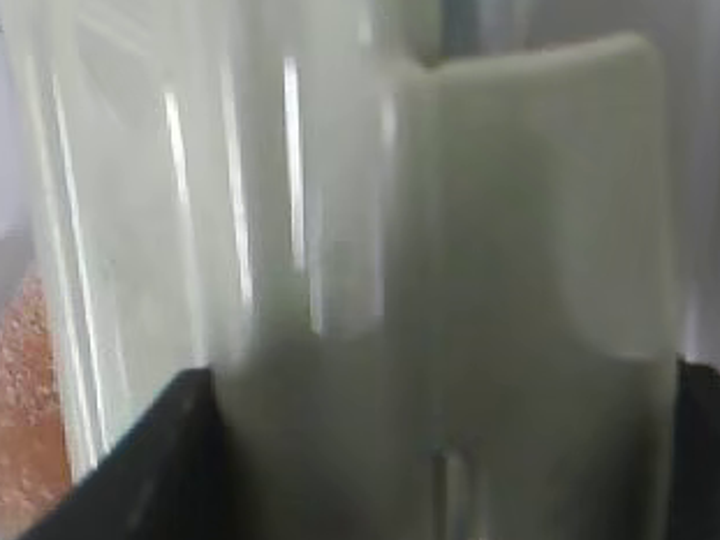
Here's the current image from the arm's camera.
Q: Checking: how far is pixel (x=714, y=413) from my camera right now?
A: 10.1 centimeters
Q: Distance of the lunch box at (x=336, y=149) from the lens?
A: 8.7 centimeters
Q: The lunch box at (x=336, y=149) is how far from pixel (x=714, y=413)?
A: 4.2 centimeters
